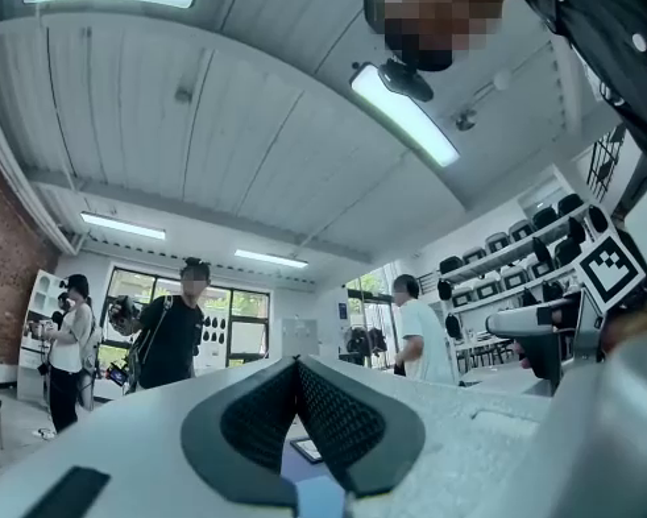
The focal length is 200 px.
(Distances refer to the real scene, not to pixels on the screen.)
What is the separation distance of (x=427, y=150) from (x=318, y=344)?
163.56 inches

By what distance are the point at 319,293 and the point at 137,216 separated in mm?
4412

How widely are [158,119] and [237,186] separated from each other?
1.088 meters

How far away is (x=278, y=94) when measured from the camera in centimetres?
127.0

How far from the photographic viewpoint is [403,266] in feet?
25.518

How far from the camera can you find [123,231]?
242.3cm

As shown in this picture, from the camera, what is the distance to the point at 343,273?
4.654 m

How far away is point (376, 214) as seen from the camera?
112.06 inches

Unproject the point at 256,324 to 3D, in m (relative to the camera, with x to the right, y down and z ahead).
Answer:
(-1.543, 1.555, 4.347)

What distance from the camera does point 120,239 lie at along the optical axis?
2.589m

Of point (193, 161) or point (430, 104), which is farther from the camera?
point (193, 161)

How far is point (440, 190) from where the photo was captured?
225.7 centimetres

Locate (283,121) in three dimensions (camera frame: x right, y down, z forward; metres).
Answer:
(-0.318, -1.196, 1.496)

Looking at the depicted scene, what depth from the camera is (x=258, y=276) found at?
449.3 cm

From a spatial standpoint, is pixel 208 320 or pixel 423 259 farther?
pixel 423 259

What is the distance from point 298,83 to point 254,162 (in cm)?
94.3

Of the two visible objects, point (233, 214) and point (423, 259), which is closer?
point (233, 214)

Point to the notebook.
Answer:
[324,505]
